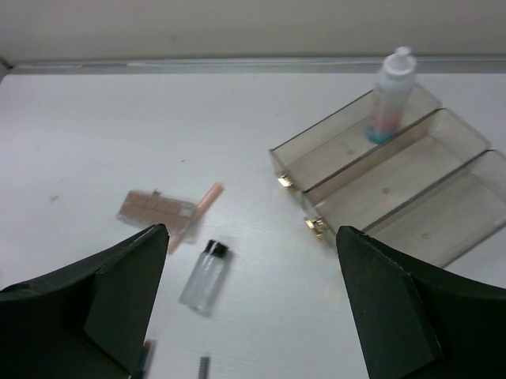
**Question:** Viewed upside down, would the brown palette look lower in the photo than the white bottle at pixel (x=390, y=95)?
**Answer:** no

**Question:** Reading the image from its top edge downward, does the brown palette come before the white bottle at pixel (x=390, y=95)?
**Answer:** no

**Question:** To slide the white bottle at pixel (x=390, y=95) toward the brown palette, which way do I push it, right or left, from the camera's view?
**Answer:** left

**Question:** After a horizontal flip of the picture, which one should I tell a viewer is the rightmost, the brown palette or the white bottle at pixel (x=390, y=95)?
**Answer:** the brown palette

